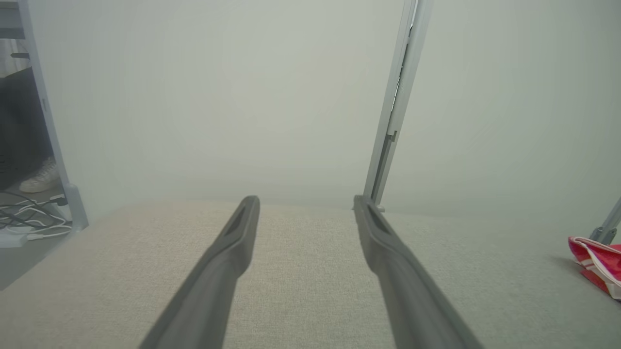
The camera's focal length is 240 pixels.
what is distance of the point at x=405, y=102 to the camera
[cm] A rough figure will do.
71
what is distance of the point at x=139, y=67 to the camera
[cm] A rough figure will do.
60
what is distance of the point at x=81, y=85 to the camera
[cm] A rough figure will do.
59
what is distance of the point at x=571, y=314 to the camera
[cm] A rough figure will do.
28
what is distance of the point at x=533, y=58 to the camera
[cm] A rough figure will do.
68
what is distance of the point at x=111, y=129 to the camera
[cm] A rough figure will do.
67
